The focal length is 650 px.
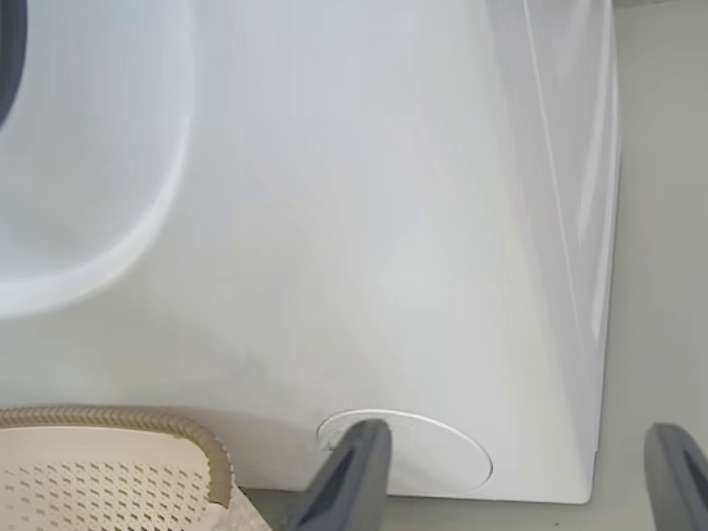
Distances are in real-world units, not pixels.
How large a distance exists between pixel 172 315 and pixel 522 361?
0.17 m

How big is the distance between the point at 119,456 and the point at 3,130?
0.23 m

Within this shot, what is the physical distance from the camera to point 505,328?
10.55 inches

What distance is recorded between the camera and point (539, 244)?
23.7cm

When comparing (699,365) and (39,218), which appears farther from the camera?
(699,365)

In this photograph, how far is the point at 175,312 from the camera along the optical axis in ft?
1.07

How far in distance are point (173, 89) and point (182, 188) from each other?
0.04 m

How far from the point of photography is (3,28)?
25.7cm

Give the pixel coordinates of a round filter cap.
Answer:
(407, 455)

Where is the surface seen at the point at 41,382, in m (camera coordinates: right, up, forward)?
(-0.185, -0.072, 0.428)

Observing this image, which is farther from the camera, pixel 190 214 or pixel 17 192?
pixel 17 192

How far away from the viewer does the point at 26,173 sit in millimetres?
315

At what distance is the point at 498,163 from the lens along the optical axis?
0.685 feet

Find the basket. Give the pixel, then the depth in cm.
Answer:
[25,420], 44.8 cm

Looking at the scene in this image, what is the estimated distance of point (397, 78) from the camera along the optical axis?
0.652 ft

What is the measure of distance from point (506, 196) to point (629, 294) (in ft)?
1.08

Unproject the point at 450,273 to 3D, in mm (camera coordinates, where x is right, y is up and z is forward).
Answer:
(38, -3, 253)

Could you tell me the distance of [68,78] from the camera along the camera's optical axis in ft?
0.87

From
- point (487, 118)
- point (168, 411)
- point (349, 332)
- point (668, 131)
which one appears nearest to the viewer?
point (487, 118)
